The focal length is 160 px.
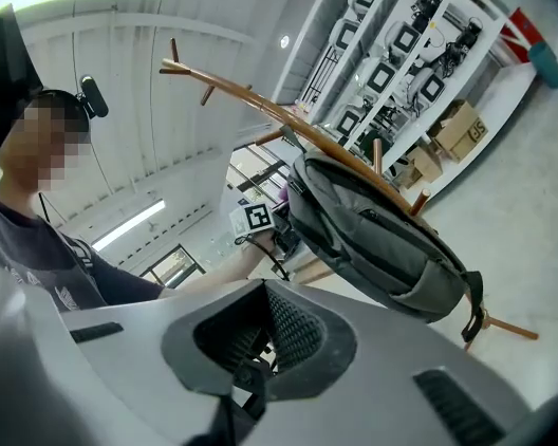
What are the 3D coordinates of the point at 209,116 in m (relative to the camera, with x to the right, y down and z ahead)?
(-1.047, -1.610, 1.979)

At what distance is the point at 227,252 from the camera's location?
3479 millimetres

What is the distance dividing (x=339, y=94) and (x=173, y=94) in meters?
1.905

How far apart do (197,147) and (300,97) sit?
5.944ft

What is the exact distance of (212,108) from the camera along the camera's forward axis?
1893 millimetres

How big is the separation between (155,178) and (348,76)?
2.770 metres

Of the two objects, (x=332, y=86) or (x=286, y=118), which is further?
(x=332, y=86)

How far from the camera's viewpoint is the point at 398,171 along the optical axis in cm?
158.9

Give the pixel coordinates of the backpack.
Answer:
(376, 239)

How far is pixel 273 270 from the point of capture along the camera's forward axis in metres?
3.853

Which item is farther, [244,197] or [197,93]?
[244,197]

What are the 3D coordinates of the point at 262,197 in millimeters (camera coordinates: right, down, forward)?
(-579, -917, 5565)

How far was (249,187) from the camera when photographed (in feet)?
18.084

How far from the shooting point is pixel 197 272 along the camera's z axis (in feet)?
11.440

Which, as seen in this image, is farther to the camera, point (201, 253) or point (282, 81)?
point (201, 253)

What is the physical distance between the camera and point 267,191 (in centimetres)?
577.9

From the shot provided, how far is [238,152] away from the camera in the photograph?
5.980m

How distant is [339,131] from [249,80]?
1781 millimetres
